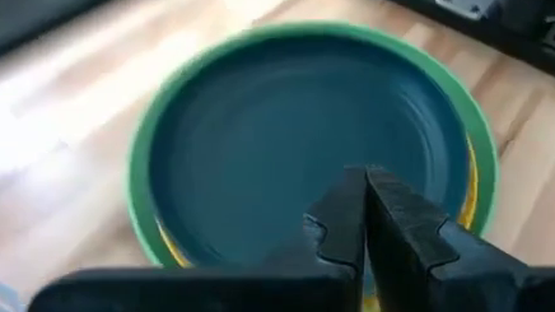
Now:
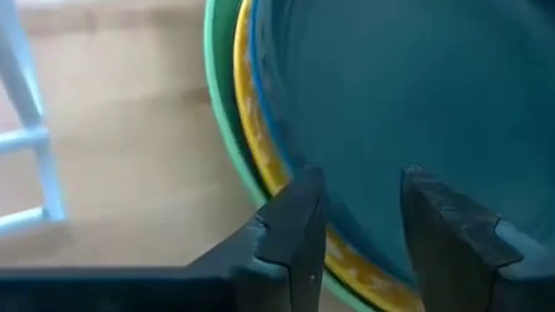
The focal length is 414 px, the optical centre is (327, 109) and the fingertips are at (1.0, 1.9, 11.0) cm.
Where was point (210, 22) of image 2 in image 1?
[136, 219]
